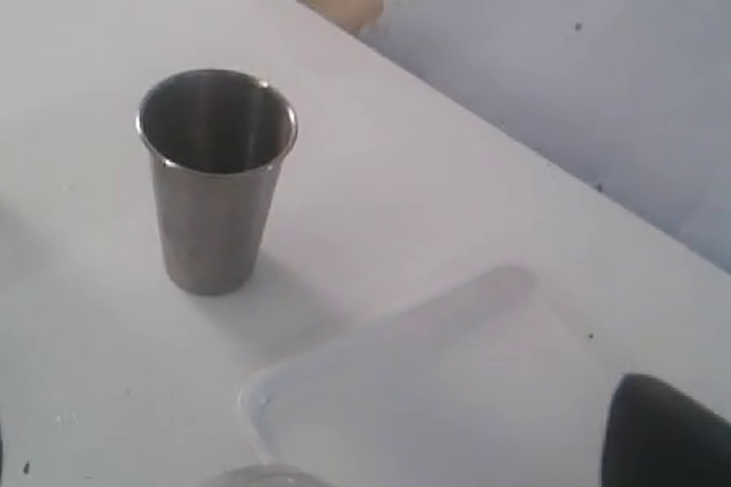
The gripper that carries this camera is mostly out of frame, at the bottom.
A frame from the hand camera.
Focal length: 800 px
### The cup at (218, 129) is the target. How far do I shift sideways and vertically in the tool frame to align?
Left by 4.5 centimetres / down by 3.4 centimetres.

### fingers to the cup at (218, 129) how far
About 37.7 centimetres.

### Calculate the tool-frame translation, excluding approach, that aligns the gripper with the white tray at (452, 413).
Right by 9.4 centimetres / down by 19.2 centimetres.

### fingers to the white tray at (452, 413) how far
About 37.5 centimetres.

